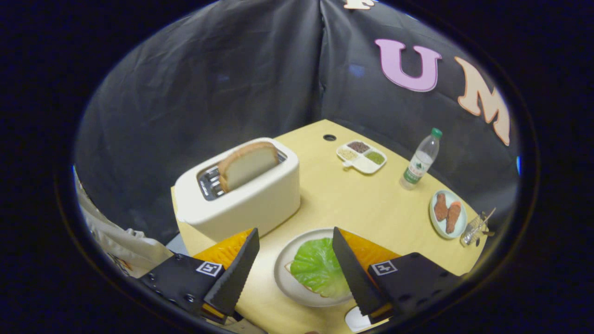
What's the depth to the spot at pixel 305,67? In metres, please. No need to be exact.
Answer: 0.63 metres.
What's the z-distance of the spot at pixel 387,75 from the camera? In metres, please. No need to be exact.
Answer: 0.46 metres.
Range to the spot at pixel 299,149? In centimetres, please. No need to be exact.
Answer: 55 centimetres.
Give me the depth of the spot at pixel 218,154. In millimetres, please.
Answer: 719 millimetres.
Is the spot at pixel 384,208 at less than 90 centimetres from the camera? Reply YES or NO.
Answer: YES.
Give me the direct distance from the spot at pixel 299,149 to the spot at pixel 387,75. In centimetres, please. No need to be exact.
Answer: 58 centimetres.
